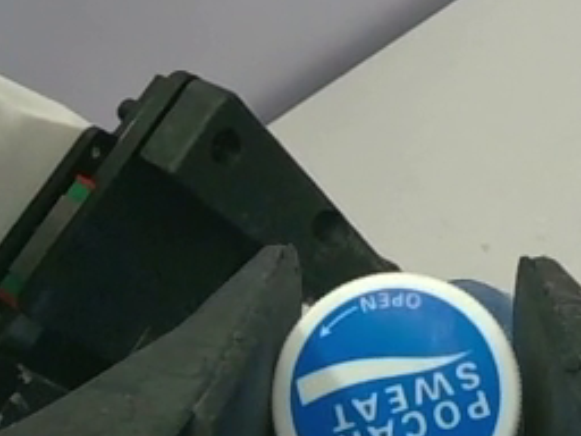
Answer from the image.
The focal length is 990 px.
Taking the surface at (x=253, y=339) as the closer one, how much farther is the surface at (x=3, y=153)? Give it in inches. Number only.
3.8
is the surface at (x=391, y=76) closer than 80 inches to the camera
yep
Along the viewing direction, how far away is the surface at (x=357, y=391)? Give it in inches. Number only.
4.5
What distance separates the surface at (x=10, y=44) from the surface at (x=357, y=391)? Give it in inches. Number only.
25.4
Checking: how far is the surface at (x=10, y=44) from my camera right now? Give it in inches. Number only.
28.0
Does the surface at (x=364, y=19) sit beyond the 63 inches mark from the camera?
nope
